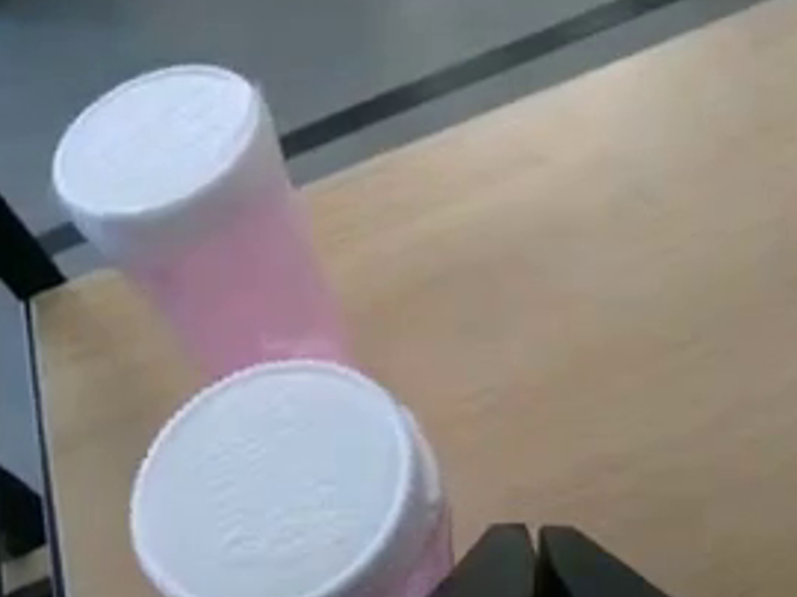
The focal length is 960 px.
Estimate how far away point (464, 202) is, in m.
0.184
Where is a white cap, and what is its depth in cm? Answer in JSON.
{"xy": [287, 486], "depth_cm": 8.3}
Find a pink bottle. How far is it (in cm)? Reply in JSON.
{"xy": [175, 190], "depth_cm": 10.7}
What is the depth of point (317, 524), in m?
0.081
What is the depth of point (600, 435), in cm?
15.1
